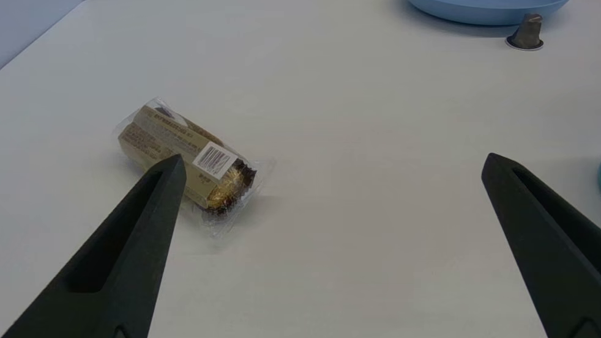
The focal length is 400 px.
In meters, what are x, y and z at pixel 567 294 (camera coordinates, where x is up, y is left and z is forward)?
(-0.026, -0.055, 0.079)

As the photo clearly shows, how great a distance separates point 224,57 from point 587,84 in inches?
13.38

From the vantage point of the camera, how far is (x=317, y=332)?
18.2 cm

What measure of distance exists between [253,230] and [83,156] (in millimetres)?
155

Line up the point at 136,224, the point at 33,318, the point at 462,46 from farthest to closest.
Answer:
the point at 462,46, the point at 136,224, the point at 33,318

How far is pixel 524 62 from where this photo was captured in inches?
14.75

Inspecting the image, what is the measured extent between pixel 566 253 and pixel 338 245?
0.148 m

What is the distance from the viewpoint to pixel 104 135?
317 millimetres

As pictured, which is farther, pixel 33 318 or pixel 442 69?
pixel 442 69

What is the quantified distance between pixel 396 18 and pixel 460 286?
0.365 m

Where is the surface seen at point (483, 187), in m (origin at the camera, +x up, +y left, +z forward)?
(-0.012, -0.117, 0.249)

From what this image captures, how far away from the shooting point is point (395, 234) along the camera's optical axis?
0.225 metres

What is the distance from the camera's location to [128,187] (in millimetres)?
267

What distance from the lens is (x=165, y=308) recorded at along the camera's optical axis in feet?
0.646

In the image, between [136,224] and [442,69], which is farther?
[442,69]

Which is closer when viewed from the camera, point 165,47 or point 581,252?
point 581,252

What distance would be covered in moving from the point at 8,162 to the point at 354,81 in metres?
0.285

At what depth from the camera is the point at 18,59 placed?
43.7 cm

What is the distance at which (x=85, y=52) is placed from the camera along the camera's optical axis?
1.441 ft

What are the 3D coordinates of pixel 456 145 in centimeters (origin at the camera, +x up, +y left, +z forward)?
(1.7, -11.3, 28.3)

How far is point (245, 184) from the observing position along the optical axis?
23.9 cm

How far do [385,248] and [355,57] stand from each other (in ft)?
0.787

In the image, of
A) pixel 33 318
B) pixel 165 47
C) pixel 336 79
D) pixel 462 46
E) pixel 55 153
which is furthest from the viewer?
pixel 165 47
